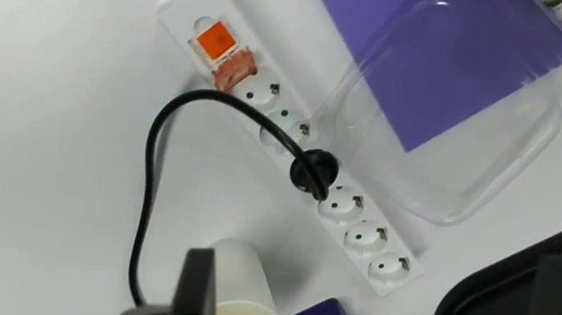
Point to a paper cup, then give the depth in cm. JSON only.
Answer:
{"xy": [240, 276], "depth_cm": 49.2}

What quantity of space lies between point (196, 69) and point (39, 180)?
6.65 inches

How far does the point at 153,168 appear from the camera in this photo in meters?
0.504

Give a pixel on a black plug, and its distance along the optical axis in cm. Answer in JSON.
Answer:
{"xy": [313, 172], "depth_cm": 46.1}

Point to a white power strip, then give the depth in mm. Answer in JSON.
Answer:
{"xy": [339, 203], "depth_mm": 515}

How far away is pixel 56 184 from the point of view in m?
0.510

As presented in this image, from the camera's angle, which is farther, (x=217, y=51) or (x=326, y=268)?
(x=326, y=268)

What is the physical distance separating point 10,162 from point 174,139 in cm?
13.9

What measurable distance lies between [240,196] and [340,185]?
3.77 inches

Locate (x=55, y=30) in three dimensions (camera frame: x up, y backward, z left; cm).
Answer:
(9.6, -45.4, 17.1)

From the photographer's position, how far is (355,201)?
1.675 feet

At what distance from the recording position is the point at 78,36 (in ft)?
1.504

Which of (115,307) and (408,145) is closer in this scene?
(408,145)

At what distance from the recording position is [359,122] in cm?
51.6

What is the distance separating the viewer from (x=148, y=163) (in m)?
0.499

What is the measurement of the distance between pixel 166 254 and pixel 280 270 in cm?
11.2

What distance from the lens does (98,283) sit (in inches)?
22.02

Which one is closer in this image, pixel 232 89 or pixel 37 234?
pixel 232 89

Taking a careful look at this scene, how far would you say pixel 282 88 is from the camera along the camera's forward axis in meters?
0.449

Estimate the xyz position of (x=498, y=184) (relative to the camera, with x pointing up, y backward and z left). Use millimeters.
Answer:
(-26, -561, -204)
